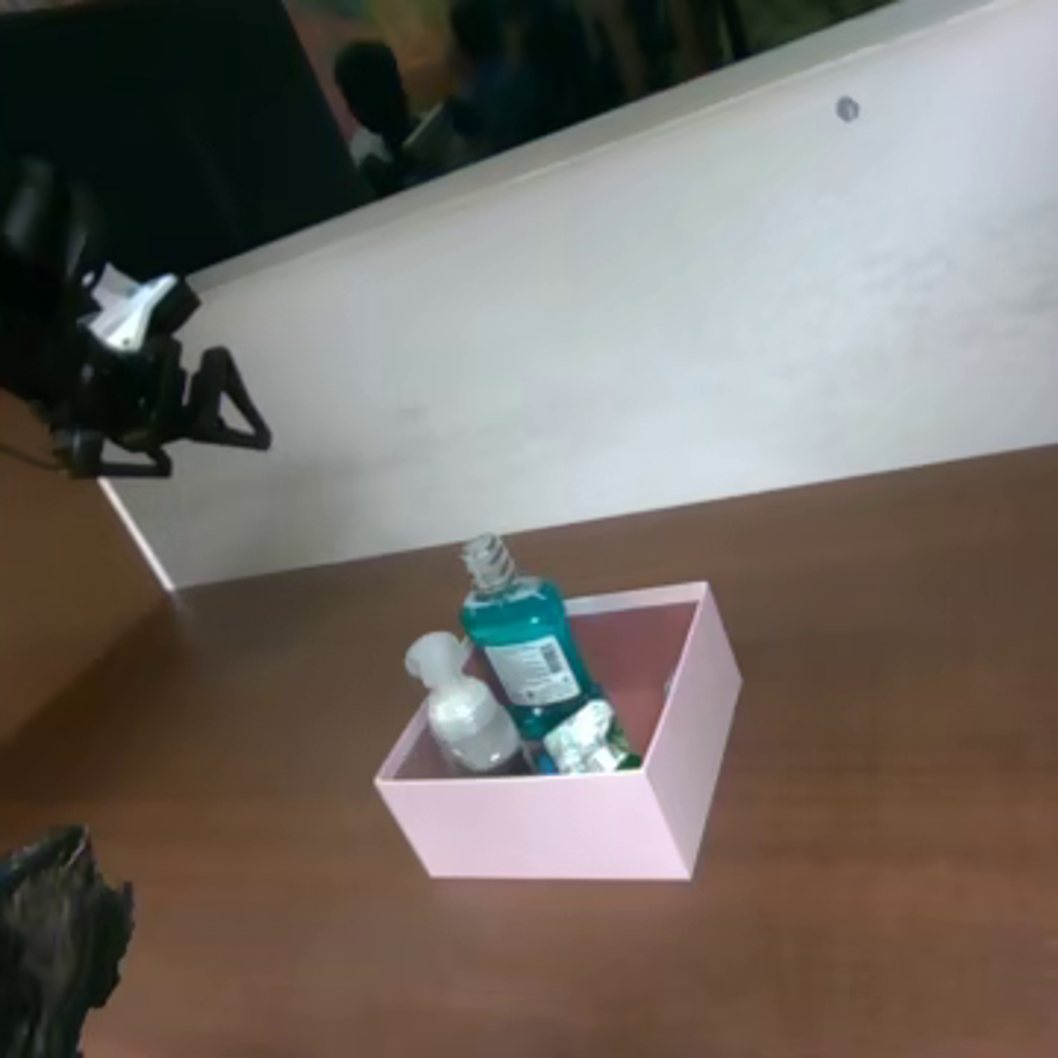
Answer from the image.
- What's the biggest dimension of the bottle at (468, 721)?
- 9.7 cm.
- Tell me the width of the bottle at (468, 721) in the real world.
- 4.4 cm.
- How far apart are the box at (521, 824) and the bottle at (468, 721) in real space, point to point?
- 7.1 cm.
